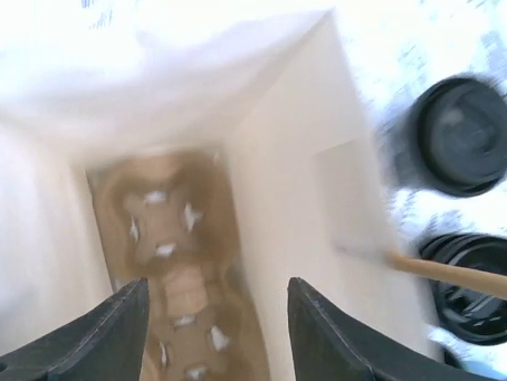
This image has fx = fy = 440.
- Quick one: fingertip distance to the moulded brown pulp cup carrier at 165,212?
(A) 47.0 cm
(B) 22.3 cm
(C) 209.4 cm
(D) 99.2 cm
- B
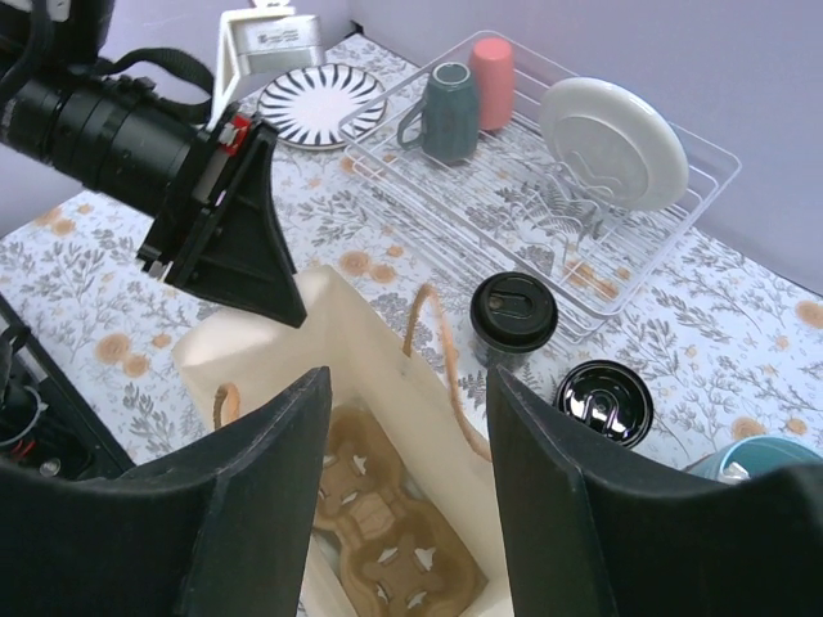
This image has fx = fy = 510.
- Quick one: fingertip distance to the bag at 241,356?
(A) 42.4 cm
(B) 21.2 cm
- B
